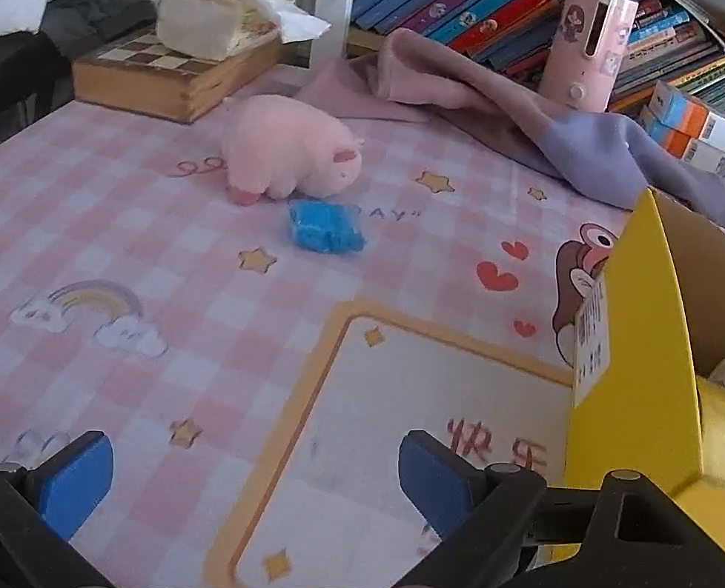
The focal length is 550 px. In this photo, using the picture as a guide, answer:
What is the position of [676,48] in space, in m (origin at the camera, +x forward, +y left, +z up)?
(0.563, -0.407, 0.299)

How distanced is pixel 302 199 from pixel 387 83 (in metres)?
0.176

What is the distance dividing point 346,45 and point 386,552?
1.915 feet

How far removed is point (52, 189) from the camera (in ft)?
1.277

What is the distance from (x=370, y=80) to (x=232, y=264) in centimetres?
29.4

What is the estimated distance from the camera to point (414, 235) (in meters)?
0.428

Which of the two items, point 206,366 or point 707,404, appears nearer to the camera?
point 707,404

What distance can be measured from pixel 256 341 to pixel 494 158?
350mm

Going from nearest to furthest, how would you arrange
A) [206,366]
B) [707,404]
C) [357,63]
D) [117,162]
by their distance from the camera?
[707,404], [206,366], [117,162], [357,63]

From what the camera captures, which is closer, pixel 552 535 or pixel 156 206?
pixel 552 535

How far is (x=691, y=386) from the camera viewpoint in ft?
0.635

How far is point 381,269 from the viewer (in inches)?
15.31

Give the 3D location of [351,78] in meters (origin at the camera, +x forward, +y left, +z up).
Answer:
(0.546, 0.005, 0.223)

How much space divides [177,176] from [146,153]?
0.162 feet

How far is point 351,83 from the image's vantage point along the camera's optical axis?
0.543m

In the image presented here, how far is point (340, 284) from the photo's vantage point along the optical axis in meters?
0.370

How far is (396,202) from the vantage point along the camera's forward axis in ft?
1.496

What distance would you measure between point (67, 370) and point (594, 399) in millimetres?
299

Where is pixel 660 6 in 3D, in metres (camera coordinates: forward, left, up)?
(0.538, -0.380, 0.341)

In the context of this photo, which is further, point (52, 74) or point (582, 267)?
point (52, 74)

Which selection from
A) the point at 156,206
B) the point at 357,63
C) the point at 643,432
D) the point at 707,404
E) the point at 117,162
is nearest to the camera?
the point at 643,432

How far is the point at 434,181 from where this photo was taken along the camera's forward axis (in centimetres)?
49.3

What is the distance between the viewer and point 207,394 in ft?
0.938
